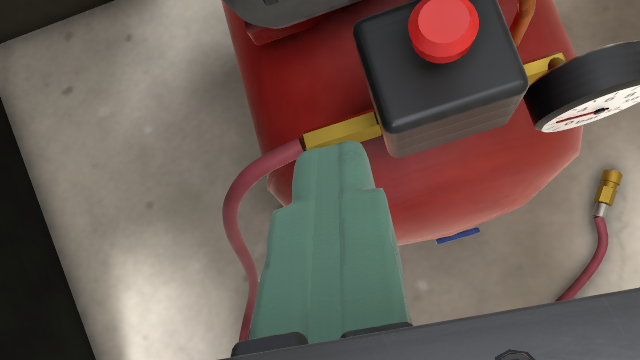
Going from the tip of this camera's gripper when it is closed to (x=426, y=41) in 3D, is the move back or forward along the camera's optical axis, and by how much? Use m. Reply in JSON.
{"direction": "forward", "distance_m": 0.053}

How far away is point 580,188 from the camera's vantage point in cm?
68.2

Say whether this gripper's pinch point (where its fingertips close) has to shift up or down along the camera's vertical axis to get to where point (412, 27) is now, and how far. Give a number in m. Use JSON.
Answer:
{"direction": "up", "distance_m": 0.060}

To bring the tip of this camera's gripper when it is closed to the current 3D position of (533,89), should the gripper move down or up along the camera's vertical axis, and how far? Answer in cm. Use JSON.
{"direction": "up", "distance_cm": 4.4}

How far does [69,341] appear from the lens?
2.350 ft

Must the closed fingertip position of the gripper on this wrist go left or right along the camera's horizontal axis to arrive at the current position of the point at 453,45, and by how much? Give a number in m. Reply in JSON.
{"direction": "right", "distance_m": 0.048}

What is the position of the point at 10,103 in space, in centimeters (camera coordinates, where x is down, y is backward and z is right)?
(-12.9, -87.0, -52.3)

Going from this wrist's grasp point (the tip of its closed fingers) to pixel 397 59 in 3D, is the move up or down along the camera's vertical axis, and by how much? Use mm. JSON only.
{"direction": "up", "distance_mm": 55}

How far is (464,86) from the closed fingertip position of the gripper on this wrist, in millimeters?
111

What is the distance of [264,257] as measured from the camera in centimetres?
74.3

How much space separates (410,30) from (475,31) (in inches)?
1.01

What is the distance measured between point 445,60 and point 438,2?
2.3 cm

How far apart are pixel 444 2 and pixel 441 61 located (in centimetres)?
2.3

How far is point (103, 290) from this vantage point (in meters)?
0.780

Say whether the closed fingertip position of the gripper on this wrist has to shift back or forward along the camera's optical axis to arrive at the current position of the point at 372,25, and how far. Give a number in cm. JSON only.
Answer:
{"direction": "forward", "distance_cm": 9.6}

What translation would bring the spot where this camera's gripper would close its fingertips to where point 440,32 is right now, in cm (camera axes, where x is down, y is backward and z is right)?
(-5.7, -5.1, 4.3)

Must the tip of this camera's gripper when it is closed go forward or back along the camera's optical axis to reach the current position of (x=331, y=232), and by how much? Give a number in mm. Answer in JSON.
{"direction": "back", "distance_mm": 43}

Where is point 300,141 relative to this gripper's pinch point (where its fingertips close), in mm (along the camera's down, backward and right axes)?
(-22, -168, -17)

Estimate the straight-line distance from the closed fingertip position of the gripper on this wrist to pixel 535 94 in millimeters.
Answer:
153

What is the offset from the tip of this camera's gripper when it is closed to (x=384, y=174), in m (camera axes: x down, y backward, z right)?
(-0.002, -0.216, 0.041)
